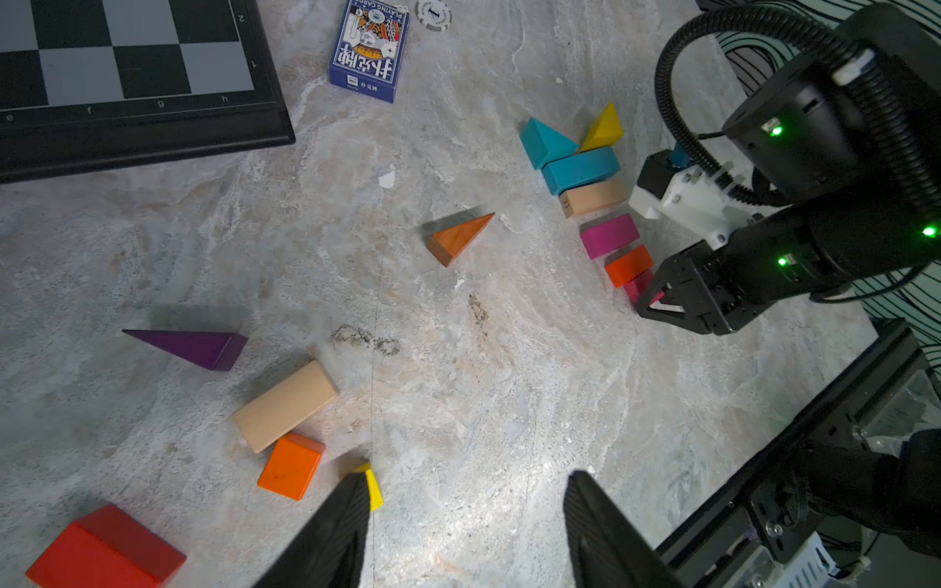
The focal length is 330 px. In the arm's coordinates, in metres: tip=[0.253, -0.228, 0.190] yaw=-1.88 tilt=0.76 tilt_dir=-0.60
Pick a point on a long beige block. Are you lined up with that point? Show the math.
Long beige block: at (284, 405)
Spot straight below the gripper: (406, 425)
Offset right in the picture ≈ -0.084 m
Offset up in the picture ≈ 0.017 m
Picture right, in the arm's axes = (cos(yaw), sin(yaw)) = (cos(-1.88), sin(-1.88)) = (-0.304, -0.953)
Picture up, in the arm's axes = (-sin(yaw), cos(yaw)) = (0.953, -0.304)
Move = offset right × picture right + offset up × picture up = -0.084 × (-0.304, -0.953) + 0.017 × (0.953, -0.304) = (0.042, 0.075) m
Target = tip + move = (0.253, -0.228) + (0.042, 0.075) = (0.295, -0.153) m
Distance to move = √(0.042² + 0.075²) = 0.086 m
Lined up (within 0.02 m)? 0.086 ≥ 0.02, so no
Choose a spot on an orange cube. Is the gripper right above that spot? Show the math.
Orange cube: at (291, 465)
Spot straight below the gripper: (406, 425)
Offset right in the picture ≈ -0.076 m
Offset up in the picture ≈ -0.018 m
Picture right, in the arm's axes = (cos(yaw), sin(yaw)) = (cos(-1.88), sin(-1.88)) = (-0.304, -0.953)
Picture up, in the arm's axes = (-sin(yaw), cos(yaw)) = (0.953, -0.304)
Move = offset right × picture right + offset up × picture up = -0.076 × (-0.304, -0.953) + (-0.018) × (0.953, -0.304) = (0.006, 0.078) m
Target = tip + move = (0.253, -0.228) + (0.006, 0.078) = (0.259, -0.150) m
Distance to move = √(0.006² + 0.078²) = 0.078 m
Lined up (within 0.02 m)? 0.078 ≥ 0.02, so no
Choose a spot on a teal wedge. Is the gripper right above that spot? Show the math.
Teal wedge: at (545, 142)
Spot straight below the gripper: (406, 425)
Offset right in the picture ≈ 0.125 m
Offset up in the picture ≈ 0.249 m
Picture right, in the arm's axes = (cos(yaw), sin(yaw)) = (cos(-1.88), sin(-1.88)) = (-0.304, -0.953)
Picture up, in the arm's axes = (-sin(yaw), cos(yaw)) = (0.953, -0.304)
Move = offset right × picture right + offset up × picture up = 0.125 × (-0.304, -0.953) + 0.249 × (0.953, -0.304) = (0.199, -0.195) m
Target = tip + move = (0.253, -0.228) + (0.199, -0.195) = (0.452, -0.423) m
Distance to move = √(0.199² + (-0.195)²) = 0.279 m
Lined up (within 0.02 m)? 0.279 ≥ 0.02, so no
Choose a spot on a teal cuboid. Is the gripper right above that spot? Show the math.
Teal cuboid: at (581, 171)
Spot straight below the gripper: (406, 425)
Offset right in the picture ≈ 0.171 m
Offset up in the picture ≈ 0.233 m
Picture right, in the arm's axes = (cos(yaw), sin(yaw)) = (cos(-1.88), sin(-1.88)) = (-0.304, -0.953)
Picture up, in the arm's axes = (-sin(yaw), cos(yaw)) = (0.953, -0.304)
Move = offset right × picture right + offset up × picture up = 0.171 × (-0.304, -0.953) + 0.233 × (0.953, -0.304) = (0.170, -0.234) m
Target = tip + move = (0.253, -0.228) + (0.170, -0.234) = (0.423, -0.462) m
Distance to move = √(0.170² + (-0.234)²) = 0.289 m
Lined up (within 0.02 m)? 0.289 ≥ 0.02, so no
